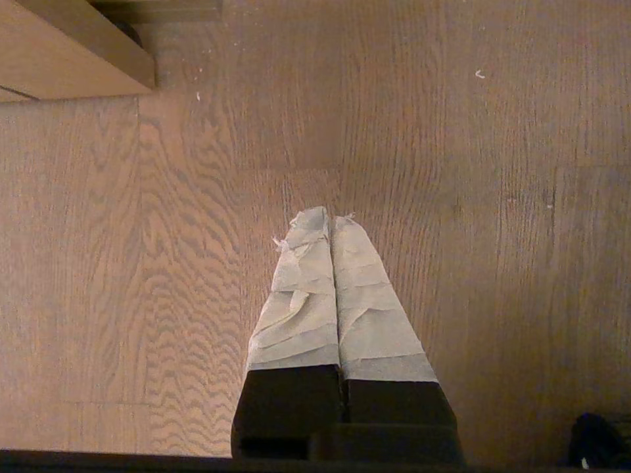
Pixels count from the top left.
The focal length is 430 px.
depth reading for point (469, 256): 0.59 m
point (78, 404) camera depth: 0.61 m
point (421, 246) distance from viewpoint: 0.59 m
